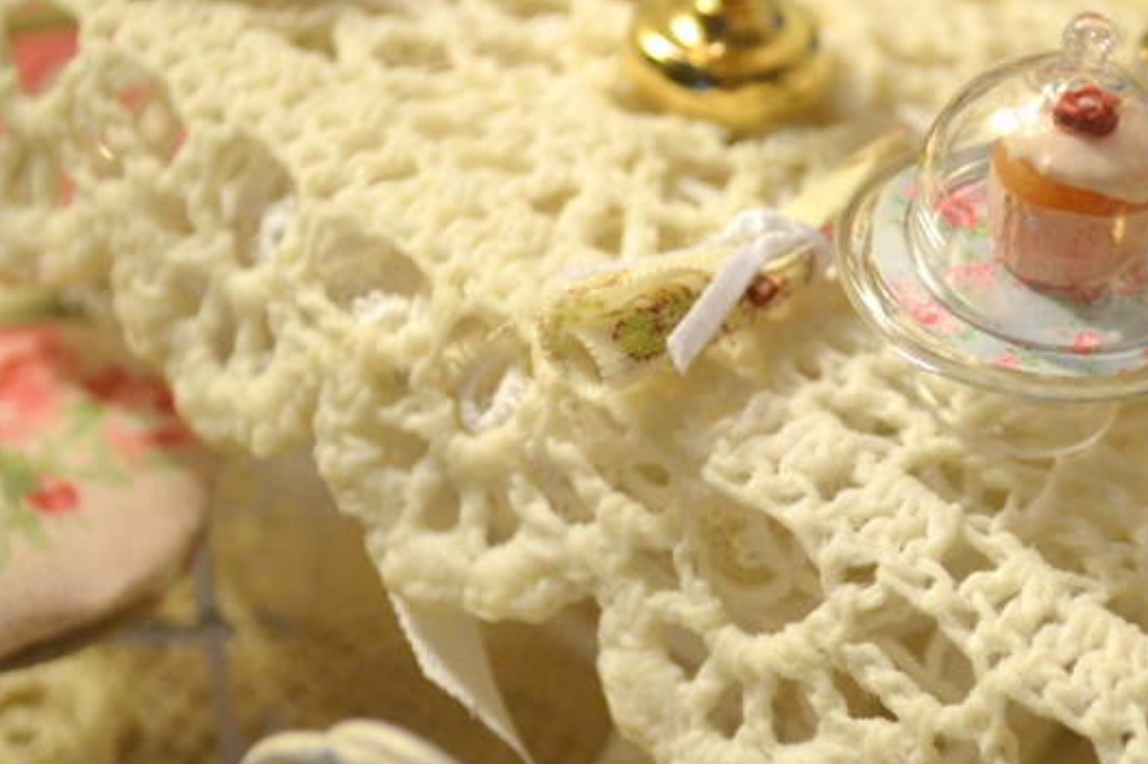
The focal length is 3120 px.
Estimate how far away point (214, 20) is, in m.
0.186
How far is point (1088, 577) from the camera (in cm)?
16.1
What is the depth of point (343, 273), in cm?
17.6
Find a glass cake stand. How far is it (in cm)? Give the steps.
Position in the image: (1046, 251)
Opposite edges: (985, 440), (1107, 25)
Apparent span = sqrt((1107 - 985)^2 + (440 - 25)^2) = 433 px
Actual span: about 2.2 cm
Distance from the camera = focal length * actual span / apparent span = 3120 * 2.2 / 433 = 15.9 cm
